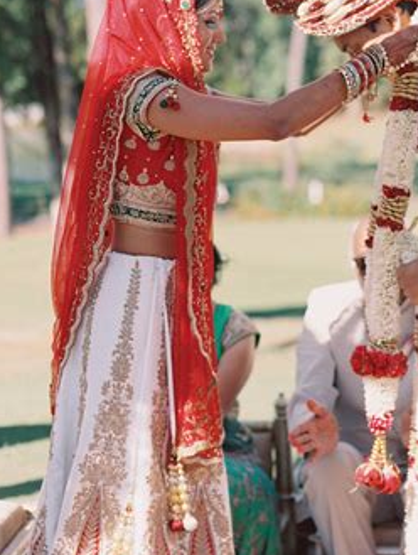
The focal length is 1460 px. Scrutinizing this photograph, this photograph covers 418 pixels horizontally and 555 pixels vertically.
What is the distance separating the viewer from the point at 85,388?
164 inches

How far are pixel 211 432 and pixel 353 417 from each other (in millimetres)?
1253

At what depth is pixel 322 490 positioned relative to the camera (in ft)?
16.4

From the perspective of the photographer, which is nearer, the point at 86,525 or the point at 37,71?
the point at 86,525

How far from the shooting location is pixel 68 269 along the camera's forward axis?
413 centimetres

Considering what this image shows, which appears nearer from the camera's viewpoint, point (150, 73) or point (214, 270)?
point (150, 73)

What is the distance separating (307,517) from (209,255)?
149 cm

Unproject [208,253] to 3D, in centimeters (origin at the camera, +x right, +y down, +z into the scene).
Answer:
(0, -7, 423)

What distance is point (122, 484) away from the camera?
412 centimetres

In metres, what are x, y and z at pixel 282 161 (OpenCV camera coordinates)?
(1.94, -3.09, 38.73)

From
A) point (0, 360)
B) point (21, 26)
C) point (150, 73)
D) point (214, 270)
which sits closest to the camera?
point (150, 73)

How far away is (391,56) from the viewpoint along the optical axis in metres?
3.89

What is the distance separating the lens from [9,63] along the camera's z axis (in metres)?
26.0

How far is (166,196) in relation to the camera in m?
4.13

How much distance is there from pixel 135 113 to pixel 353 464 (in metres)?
1.65

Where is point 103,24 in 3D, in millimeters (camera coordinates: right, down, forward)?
(-292, -701, 4059)

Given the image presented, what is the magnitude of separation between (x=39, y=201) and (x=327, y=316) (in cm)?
3094

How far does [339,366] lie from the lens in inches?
210

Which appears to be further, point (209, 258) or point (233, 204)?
point (233, 204)

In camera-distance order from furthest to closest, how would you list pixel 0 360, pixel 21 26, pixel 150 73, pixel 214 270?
pixel 21 26
pixel 0 360
pixel 214 270
pixel 150 73

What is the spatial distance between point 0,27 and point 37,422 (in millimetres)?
17721

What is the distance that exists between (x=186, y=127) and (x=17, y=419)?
5.91 m

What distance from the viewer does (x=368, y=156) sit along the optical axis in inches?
1602
